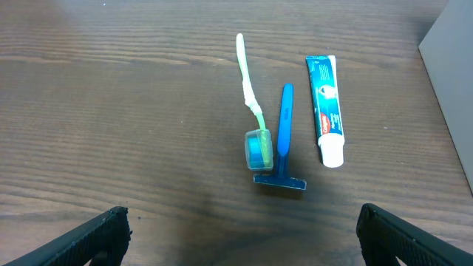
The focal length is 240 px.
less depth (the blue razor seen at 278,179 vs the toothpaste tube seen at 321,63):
the blue razor
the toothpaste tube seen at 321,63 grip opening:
2.2 cm
